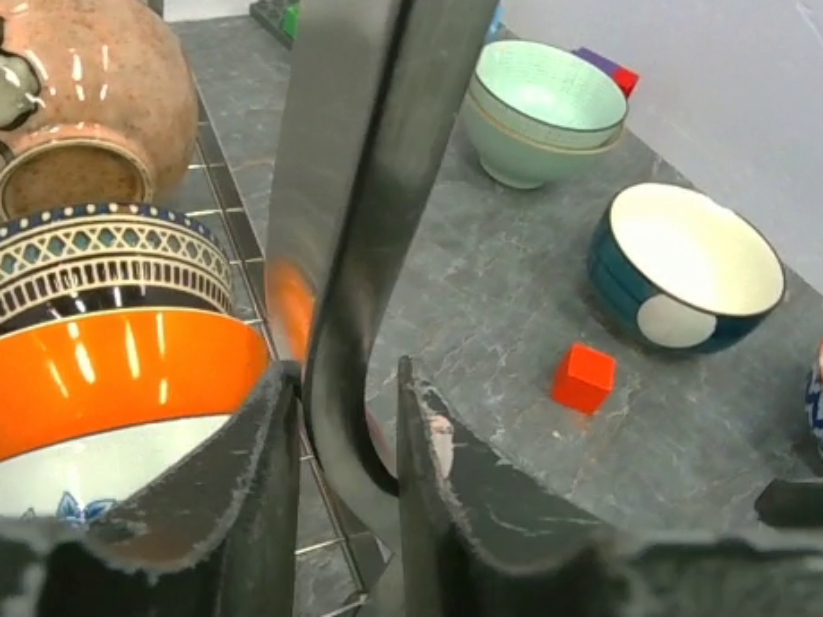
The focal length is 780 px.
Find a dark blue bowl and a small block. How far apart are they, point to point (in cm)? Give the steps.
Dark blue bowl: at (682, 266), depth ≈ 47.1 cm
Small block: at (587, 368), depth ≈ 42.4 cm
Gap across the image ≈ 9.2 cm
Depth gap = 47.1 - 42.4 = 4.7 cm
Total distance = √(gap across the image² + depth gap²) = √(9.2² + 4.7²) = 10.3 cm
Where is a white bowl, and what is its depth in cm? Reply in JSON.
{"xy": [65, 481], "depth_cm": 19.8}
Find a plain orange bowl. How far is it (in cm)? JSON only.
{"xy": [92, 373], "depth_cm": 22.9}
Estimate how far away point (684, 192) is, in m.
0.498
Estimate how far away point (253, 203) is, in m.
0.495
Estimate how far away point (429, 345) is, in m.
0.444
